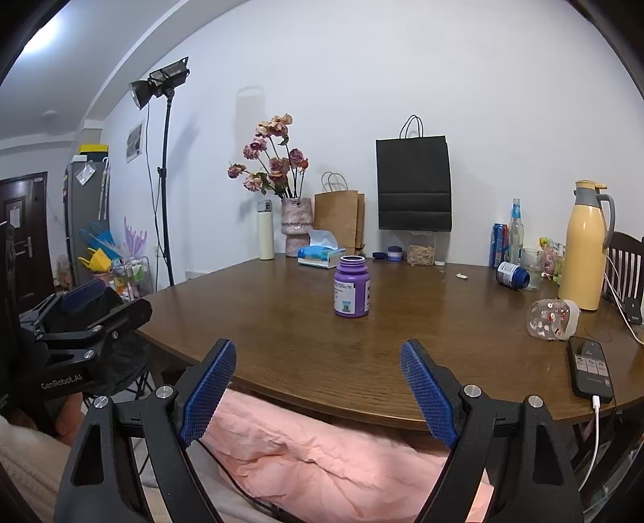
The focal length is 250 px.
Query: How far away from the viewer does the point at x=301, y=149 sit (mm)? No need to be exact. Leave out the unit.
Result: 979
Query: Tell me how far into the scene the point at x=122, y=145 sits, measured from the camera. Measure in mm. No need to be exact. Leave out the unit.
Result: 1620
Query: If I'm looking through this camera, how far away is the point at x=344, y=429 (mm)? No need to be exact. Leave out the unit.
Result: 210
